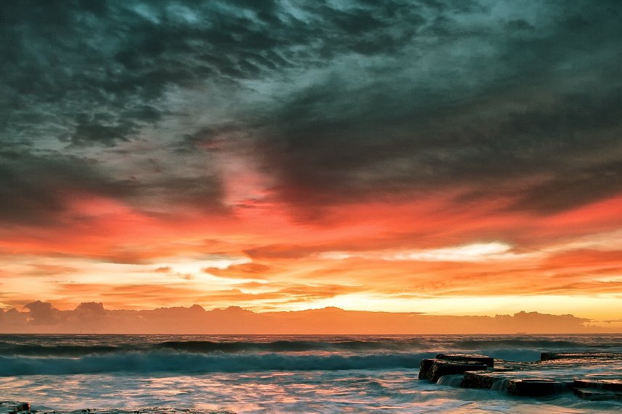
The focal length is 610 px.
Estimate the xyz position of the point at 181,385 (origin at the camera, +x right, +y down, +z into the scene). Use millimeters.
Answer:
(-4372, 6339, 21578)

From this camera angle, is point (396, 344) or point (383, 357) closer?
point (383, 357)

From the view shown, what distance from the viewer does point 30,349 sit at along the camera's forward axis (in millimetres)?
43545

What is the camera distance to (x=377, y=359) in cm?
3859

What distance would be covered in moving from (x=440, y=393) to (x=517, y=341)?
170 feet

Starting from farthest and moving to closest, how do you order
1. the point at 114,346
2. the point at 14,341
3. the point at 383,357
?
the point at 14,341 → the point at 114,346 → the point at 383,357

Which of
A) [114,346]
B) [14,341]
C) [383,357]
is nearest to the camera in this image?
[383,357]

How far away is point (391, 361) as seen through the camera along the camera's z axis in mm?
36851

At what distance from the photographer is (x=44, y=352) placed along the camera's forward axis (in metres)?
41.4

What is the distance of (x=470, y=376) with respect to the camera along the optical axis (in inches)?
745

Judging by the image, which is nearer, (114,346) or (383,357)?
(383,357)

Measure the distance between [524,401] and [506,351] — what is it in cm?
3363

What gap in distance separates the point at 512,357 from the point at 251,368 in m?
19.0

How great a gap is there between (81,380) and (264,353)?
2036 centimetres

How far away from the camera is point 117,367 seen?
102ft

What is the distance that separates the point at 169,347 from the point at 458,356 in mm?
31304

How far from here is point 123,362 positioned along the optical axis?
1290 inches

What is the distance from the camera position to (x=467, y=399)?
1599cm

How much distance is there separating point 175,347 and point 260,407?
36347mm

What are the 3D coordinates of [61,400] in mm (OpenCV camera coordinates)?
(-5925, 4799, 15381)

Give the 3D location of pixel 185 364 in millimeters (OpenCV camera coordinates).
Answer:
(-6519, 8617, 33189)

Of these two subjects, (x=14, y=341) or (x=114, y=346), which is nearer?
(x=114, y=346)

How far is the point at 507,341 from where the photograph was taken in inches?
2528
